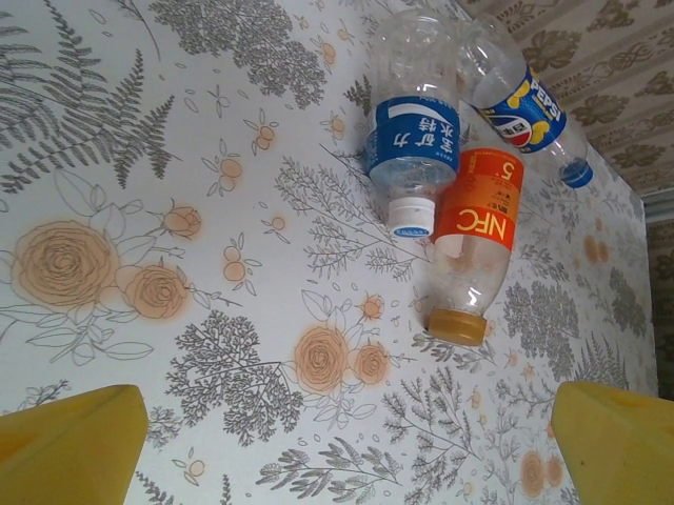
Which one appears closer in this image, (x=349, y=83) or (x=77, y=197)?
(x=77, y=197)

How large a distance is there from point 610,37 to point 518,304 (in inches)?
13.56

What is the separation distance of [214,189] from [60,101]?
3.22 inches

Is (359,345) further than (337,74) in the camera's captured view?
No

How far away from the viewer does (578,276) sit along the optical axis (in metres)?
0.502

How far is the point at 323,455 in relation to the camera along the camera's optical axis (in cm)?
24.7

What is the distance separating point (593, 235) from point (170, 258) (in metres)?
0.547

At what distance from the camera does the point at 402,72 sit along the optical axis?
0.293 m

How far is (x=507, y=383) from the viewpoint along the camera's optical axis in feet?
1.226

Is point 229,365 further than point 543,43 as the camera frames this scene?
No

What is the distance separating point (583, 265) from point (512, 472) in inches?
11.22

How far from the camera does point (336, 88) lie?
1.000 ft

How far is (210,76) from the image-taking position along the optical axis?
0.244 metres

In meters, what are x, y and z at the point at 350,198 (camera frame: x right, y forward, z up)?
(0.007, 0.295, 0.039)

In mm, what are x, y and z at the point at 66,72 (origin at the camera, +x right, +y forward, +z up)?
(-133, 197, 88)

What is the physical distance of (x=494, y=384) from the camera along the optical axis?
361mm

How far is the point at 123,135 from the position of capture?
0.208 meters

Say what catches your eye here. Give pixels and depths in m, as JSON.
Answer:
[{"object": "white cap", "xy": [411, 215], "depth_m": 0.271}, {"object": "dark blue label", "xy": [515, 100], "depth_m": 0.374}, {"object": "gold cap", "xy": [457, 327], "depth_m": 0.288}]
